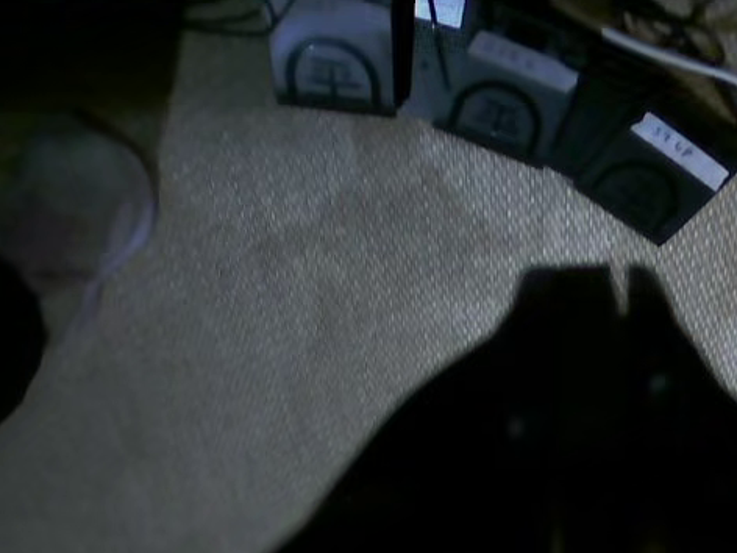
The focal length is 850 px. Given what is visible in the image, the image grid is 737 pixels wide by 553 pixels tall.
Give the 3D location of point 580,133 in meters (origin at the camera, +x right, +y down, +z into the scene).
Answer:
(0.130, -0.088, 0.521)

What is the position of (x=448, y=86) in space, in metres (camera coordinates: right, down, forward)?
(0.052, -0.115, 0.539)

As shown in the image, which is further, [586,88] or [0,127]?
[0,127]

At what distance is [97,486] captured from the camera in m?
0.873

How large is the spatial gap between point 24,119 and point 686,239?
1.607 ft

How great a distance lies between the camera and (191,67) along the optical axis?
0.648m

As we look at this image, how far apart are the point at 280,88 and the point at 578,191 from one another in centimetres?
20.5

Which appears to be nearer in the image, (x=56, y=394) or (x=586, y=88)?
(x=586, y=88)

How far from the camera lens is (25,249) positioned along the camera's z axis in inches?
29.65

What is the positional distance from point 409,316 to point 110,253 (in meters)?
0.233

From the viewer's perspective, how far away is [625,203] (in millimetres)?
531

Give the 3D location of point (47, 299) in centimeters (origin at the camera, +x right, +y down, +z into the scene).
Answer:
(-25.2, 2.3, 78.2)

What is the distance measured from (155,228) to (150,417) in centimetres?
18.9

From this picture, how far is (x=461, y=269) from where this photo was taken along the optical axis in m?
0.649

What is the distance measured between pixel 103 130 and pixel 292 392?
0.243 m

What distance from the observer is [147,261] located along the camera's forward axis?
73.4 centimetres

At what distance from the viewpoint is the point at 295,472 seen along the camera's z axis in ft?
2.601

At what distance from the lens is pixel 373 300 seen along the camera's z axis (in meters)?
0.686

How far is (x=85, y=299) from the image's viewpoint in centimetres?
77.1

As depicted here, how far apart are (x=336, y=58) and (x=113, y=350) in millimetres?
368
